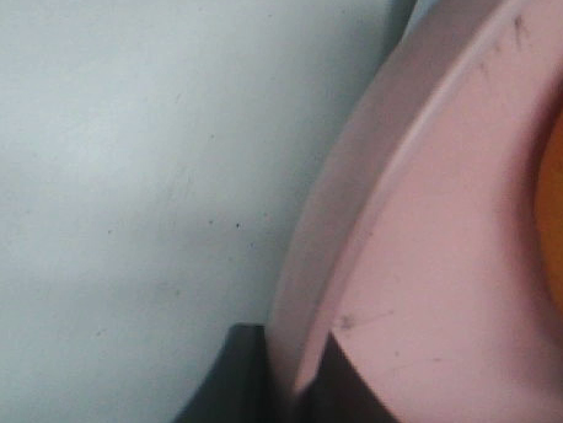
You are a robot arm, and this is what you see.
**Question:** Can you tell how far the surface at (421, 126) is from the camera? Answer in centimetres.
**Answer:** 8.1 centimetres.

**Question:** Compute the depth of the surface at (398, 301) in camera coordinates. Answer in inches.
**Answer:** 4.6 inches.

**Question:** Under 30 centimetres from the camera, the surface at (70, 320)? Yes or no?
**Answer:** Yes.

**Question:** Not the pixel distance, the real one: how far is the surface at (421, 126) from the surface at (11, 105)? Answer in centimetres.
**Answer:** 12.7 centimetres.

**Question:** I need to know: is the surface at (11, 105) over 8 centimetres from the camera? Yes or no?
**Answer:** Yes.

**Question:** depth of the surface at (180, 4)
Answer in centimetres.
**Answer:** 18.7 centimetres.

